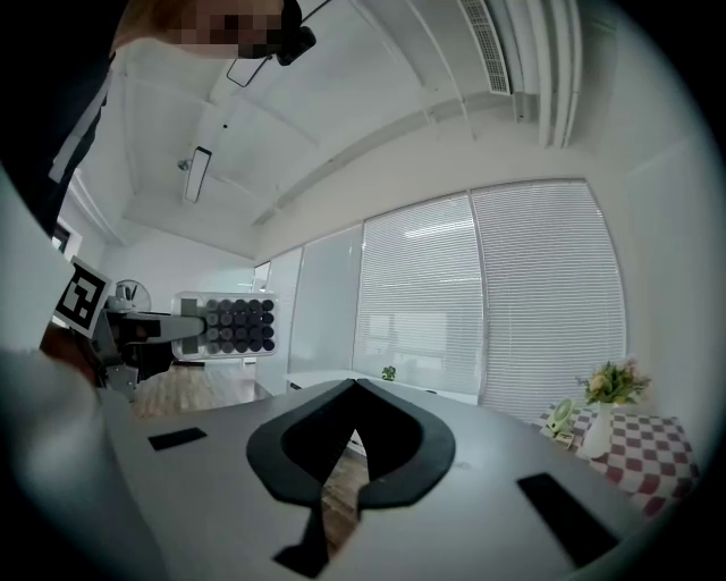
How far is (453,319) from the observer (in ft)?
3.530

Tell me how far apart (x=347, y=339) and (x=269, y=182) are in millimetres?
2685

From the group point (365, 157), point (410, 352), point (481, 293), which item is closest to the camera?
point (481, 293)

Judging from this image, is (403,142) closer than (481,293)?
No

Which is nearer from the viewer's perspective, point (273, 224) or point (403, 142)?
point (403, 142)

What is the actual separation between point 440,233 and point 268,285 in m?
2.684

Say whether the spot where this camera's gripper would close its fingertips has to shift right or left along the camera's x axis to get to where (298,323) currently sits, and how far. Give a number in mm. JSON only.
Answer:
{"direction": "left", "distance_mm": 780}

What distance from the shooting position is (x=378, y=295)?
145.3 centimetres

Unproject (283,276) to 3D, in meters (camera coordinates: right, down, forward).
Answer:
(-1.209, -0.252, 2.444)

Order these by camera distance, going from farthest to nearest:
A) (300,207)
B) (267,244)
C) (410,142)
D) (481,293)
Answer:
(267,244) > (300,207) > (410,142) > (481,293)

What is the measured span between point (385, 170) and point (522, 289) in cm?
170.9

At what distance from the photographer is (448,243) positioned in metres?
1.171

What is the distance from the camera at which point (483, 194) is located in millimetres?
1045

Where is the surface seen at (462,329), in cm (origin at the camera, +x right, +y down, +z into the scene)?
(65.6, 24.3, 103.1)

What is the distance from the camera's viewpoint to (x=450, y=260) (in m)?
1.147

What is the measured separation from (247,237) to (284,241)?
4.074 ft

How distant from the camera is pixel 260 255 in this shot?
3118 millimetres

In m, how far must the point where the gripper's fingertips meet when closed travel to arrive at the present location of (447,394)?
1.196

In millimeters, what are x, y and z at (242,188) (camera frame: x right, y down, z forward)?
(-2035, -1754, 2273)

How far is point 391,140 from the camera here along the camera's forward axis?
65.09 inches

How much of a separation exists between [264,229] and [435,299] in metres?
3.632

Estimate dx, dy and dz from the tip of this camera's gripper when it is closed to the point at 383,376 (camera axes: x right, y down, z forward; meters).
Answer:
(0.167, 0.585, 1.128)

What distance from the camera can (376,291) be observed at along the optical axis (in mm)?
1473

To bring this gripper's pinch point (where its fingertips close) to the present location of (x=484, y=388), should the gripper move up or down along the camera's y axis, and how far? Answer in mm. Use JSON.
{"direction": "down", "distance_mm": 553}

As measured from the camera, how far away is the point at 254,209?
2814mm

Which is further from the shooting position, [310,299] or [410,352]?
[310,299]

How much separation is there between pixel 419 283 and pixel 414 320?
28.4cm
